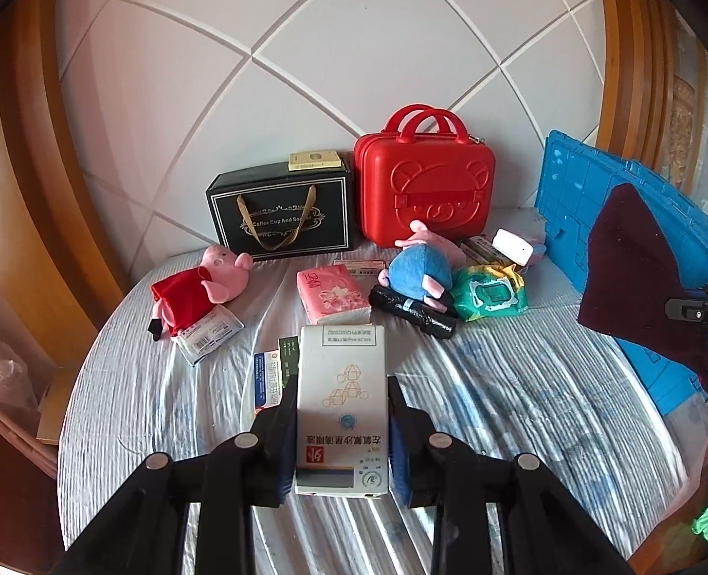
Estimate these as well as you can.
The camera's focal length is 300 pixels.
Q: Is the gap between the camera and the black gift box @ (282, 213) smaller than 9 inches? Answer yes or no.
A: no
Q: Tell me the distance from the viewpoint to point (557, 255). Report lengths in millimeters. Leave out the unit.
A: 580
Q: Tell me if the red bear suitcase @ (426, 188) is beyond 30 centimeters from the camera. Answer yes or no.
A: yes
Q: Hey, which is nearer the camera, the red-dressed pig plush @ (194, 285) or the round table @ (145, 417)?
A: round table
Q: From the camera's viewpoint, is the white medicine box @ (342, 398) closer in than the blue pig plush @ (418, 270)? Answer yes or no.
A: yes
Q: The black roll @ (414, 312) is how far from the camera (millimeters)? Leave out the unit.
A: 460
